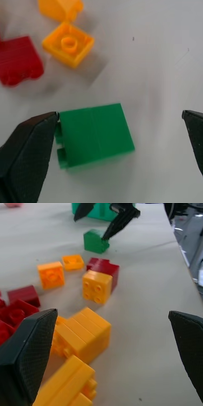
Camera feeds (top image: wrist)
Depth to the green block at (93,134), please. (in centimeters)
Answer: About 10.8 cm.
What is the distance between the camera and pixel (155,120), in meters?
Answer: About 0.147 m.
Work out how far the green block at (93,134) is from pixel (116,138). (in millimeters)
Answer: About 15 mm.
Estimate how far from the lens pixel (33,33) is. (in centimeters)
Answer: About 16.4 cm.
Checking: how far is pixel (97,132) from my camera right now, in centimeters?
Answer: About 10.9 cm.
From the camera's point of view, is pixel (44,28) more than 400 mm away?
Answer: Nope.
